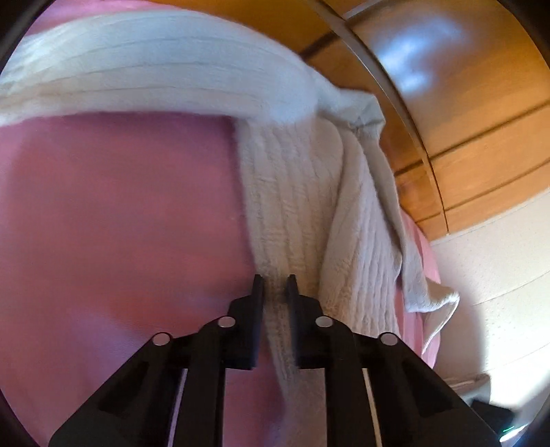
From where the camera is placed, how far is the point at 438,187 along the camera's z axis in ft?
1.60

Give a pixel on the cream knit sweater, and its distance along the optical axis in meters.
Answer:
(295, 212), 0.141 meters

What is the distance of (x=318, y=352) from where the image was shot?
0.211ft

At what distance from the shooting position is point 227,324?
0.07 m

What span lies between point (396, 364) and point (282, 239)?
9.5cm

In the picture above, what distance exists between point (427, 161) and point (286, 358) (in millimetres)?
523

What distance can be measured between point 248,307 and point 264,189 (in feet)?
0.25

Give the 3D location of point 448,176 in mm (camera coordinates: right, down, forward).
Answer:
(481, -146, 432)

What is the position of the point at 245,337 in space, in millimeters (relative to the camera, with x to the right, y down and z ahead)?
(-11, 40, 71)

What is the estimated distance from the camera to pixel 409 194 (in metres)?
0.53

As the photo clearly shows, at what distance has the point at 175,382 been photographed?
53mm

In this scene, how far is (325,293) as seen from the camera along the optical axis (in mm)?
130

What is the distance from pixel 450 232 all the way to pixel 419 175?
61.4cm

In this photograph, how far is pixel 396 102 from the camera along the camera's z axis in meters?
0.27

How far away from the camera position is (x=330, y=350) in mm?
61

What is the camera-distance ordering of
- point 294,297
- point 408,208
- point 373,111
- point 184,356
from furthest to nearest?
point 408,208, point 373,111, point 294,297, point 184,356

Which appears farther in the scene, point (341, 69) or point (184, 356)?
point (341, 69)

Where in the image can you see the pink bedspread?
(120, 222)

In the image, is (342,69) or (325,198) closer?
(325,198)
